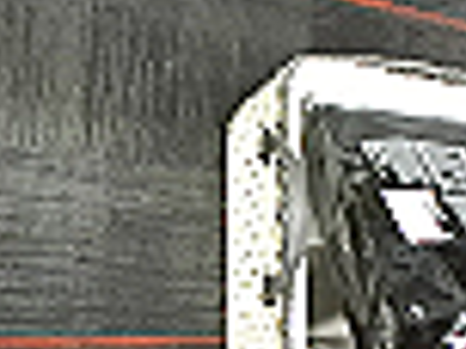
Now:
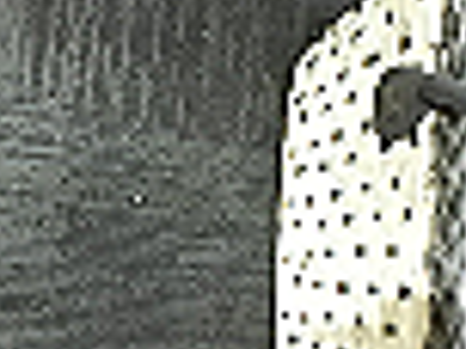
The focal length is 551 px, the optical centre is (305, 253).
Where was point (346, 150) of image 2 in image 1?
[252, 169]
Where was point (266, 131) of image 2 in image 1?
[214, 159]
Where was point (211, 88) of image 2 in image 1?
[183, 138]
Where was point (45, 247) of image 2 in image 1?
[100, 229]
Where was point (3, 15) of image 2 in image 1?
[69, 107]
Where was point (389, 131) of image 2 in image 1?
[265, 158]
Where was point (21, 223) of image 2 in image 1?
[85, 217]
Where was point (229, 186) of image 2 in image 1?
[196, 192]
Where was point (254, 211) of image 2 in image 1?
[210, 205]
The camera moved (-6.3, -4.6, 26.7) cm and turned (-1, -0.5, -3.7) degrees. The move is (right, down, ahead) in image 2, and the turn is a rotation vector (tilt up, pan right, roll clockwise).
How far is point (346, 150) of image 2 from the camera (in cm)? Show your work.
Match in image 1: (252, 169)
Lens distortion: small
Corrected for the turn = (252, 169) rotated by (1, 0.5, 3.7) degrees = (263, 156)
Disparity in x = 263 - 346 = -83 px
Pixels from centre = 263 - 305 = -42 px
Depth = (focal length · move right - pixels from centre · move ahead) / disparity = (551 · (-6.3) - (-42) · 26.7) / (-83) = (-3471.3 - (-1121.4)) / (-83) = -2349.9 / (-83) = 28.3 cm
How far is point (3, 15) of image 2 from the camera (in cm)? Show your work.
Match in image 1: (69, 107)
Lens distortion: small
Corrected for the turn = (69, 107) rotated by (1, 0.5, 3.7) degrees = (84, 82)
Disparity in x = 84 - 3 = 81 px
Pixels from centre = 84 - 305 = -221 px
Depth = (focal length · move right - pixels from centre · move ahead) / disparity = (551 · (-6.3) - (-221) · 26.7) / 81 = (-3471.3 - (-5900.7)) / 81 = 2429.4 / 81 = 30.0 cm
